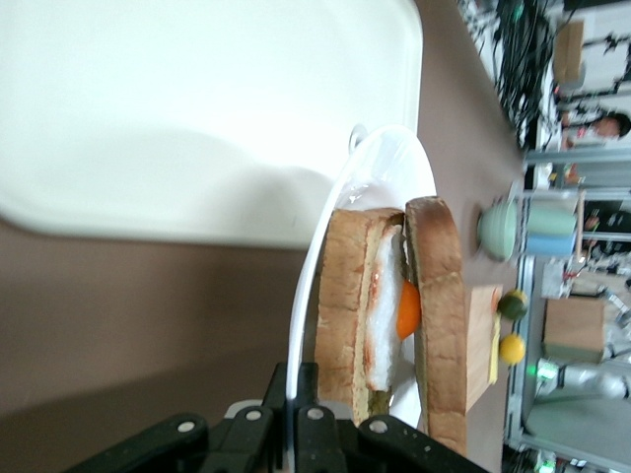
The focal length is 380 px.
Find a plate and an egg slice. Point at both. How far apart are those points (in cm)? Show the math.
Plate: at (386, 172), depth ≈ 22.4 cm
Egg slice: at (382, 347), depth ≈ 18.1 cm
Offset across the image ≈ 9.1 cm
Depth offset = 22.4 − 18.1 = 4.3 cm
Distance = √(offset across the image² + depth offset²) = √(9.1² + 4.3²) = 10.1 cm
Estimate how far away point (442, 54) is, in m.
0.520
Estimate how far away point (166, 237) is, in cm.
18.6
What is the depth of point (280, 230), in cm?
25.6
